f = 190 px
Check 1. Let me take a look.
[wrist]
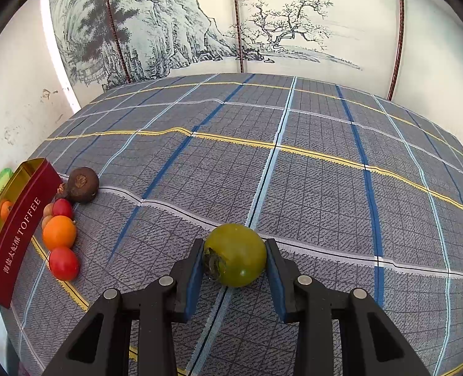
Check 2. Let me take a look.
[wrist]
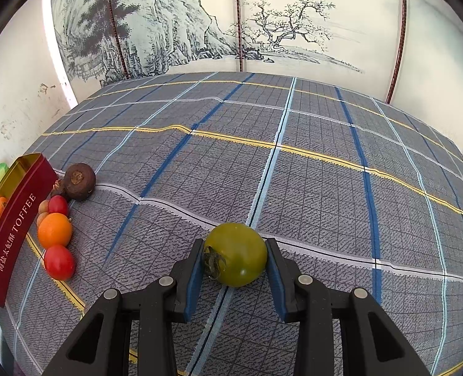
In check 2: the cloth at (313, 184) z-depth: 16cm
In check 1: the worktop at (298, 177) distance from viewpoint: 17cm
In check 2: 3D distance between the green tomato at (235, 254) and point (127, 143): 22cm
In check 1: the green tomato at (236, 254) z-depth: 9cm
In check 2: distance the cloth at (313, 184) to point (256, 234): 9cm
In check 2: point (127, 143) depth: 23cm
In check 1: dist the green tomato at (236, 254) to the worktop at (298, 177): 10cm
